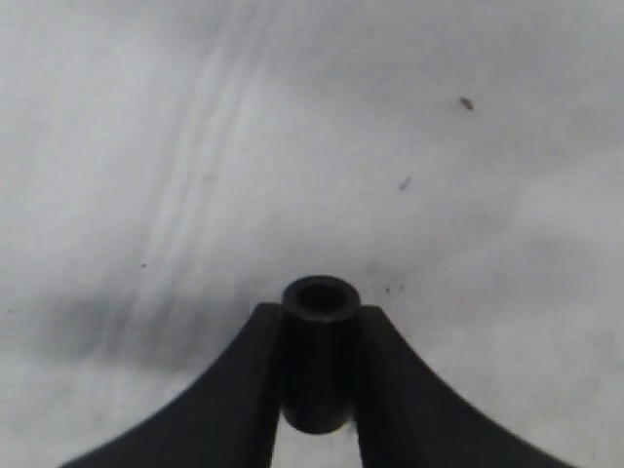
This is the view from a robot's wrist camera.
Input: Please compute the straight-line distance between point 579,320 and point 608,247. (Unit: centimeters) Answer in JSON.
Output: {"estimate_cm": 3.1}
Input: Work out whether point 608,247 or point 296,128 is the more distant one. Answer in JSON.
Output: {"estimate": "point 608,247"}
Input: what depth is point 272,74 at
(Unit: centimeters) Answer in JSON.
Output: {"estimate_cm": 13.9}
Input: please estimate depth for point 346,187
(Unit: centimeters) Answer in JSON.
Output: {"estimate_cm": 15.5}
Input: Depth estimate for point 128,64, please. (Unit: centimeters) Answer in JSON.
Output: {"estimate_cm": 13.1}
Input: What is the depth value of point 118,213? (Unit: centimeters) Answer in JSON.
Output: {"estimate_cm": 14.3}
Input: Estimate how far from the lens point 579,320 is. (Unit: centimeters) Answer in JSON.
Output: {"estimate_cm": 19.0}
